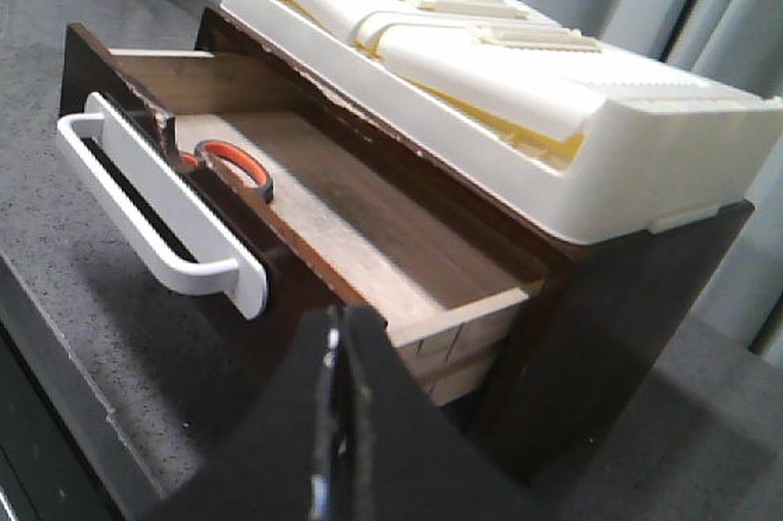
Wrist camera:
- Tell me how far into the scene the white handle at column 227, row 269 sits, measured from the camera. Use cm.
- Somewhere near 30.6 cm.
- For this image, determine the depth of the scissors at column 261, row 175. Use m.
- The scissors at column 261, row 175 sits about 0.466 m away.
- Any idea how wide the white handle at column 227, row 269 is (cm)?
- About 3.8 cm.
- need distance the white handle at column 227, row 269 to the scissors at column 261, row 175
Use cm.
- 16.5 cm or so.
